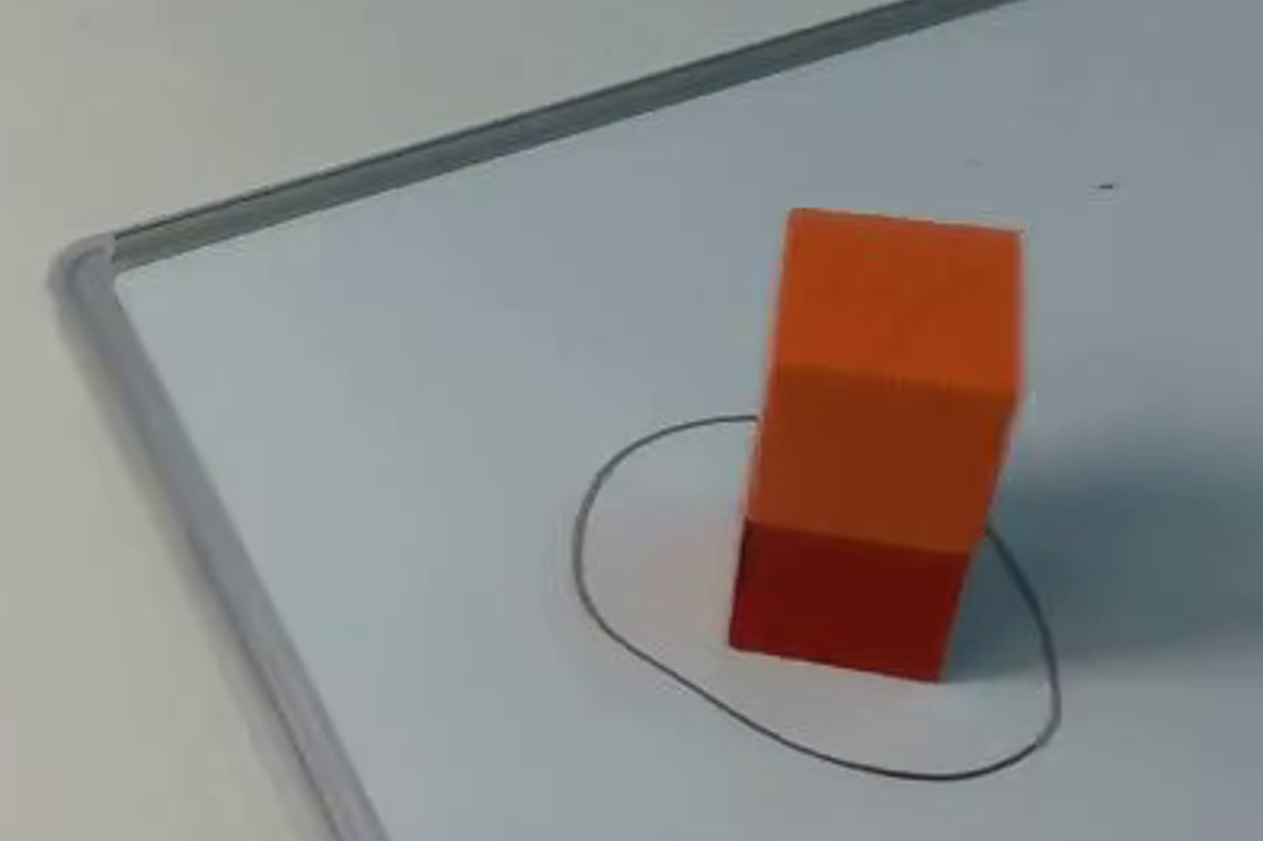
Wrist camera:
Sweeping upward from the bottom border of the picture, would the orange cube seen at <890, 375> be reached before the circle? no
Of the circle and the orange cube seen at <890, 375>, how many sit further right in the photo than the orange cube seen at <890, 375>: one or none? none
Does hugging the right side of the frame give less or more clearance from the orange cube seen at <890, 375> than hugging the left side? less
